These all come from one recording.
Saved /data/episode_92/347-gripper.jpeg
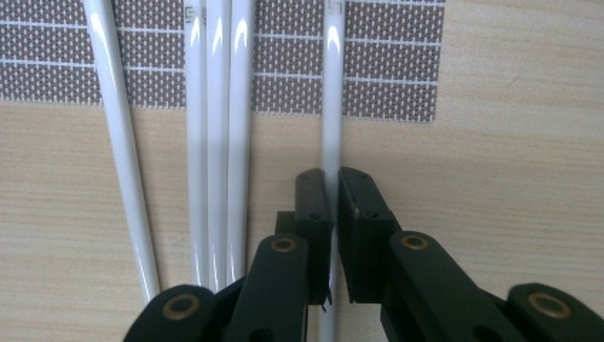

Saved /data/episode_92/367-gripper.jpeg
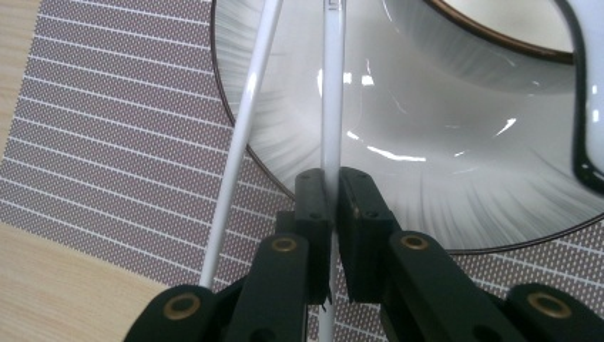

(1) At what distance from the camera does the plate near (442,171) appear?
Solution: About 131 millimeters from the camera.
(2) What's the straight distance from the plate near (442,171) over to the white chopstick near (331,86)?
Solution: About 69 millimeters apart.
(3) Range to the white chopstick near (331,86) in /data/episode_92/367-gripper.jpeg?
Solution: 91 millimeters.
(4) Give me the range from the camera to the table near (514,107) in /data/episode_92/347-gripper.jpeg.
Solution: The depth is 105 millimeters.
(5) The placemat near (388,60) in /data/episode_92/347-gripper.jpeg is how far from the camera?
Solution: About 104 millimeters.
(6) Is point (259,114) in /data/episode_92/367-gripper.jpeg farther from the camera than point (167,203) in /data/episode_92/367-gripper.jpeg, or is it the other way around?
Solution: It would be point (167,203) in /data/episode_92/367-gripper.jpeg.
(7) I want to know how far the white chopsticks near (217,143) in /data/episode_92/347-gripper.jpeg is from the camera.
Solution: Looks like 105 millimeters.
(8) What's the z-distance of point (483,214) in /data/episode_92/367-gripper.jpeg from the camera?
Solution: That's 118 millimeters.
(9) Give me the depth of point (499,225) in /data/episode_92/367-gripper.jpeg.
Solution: Close to 111 millimeters.
